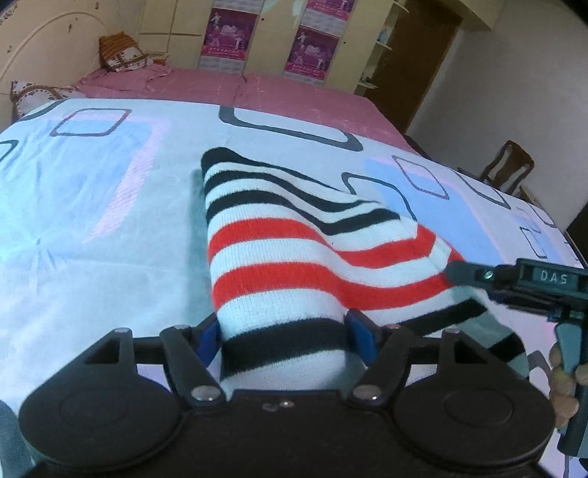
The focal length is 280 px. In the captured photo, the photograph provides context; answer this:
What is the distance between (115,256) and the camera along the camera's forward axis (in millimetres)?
169

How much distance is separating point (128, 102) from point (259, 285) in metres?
0.415

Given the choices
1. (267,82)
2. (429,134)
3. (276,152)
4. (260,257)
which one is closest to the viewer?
(260,257)

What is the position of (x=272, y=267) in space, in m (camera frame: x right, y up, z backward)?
(-0.008, -0.010, -0.142)

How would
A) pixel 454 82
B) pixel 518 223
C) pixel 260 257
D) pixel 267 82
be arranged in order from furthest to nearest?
pixel 454 82
pixel 267 82
pixel 518 223
pixel 260 257

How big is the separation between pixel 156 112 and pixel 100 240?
0.266 metres

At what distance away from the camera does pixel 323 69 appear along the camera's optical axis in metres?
2.043

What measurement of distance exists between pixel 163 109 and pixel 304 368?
16.23 inches

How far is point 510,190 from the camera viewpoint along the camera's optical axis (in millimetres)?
1777

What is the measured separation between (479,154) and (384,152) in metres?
2.550

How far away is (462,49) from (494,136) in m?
1.255

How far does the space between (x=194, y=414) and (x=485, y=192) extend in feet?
2.648

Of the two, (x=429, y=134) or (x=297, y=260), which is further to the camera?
(x=429, y=134)

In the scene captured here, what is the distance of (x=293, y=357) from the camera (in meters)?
0.111

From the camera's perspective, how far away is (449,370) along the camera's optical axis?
0.062 meters

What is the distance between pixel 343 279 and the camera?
0.553 feet

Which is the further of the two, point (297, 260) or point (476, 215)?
point (476, 215)

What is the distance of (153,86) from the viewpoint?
111.5cm

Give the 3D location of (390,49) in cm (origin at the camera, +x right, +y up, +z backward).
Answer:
(105.8, 203.7, -209.7)

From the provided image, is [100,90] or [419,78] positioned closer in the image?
[100,90]

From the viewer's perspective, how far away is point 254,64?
6.266 ft

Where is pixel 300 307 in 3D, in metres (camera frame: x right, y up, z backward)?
(0.006, -0.028, -0.128)

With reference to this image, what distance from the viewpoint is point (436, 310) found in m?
0.169
